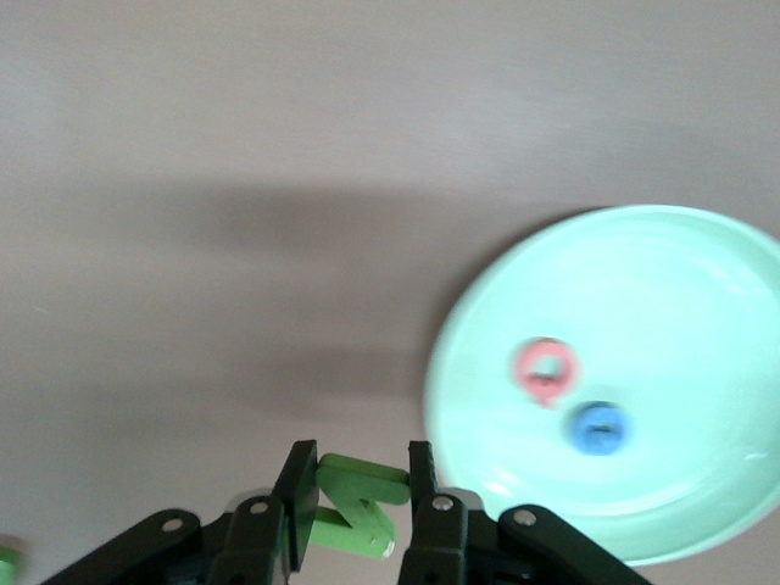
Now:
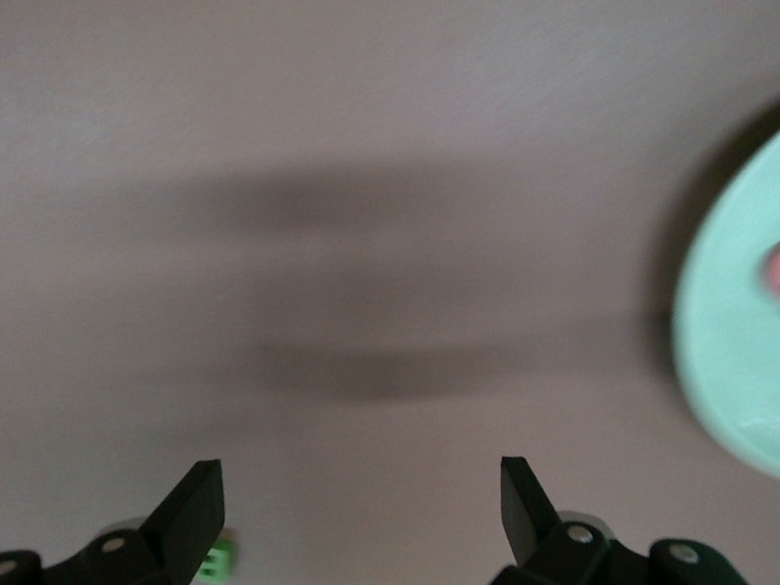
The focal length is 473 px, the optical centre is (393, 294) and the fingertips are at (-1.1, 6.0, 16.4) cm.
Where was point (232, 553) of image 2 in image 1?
[17, 562]
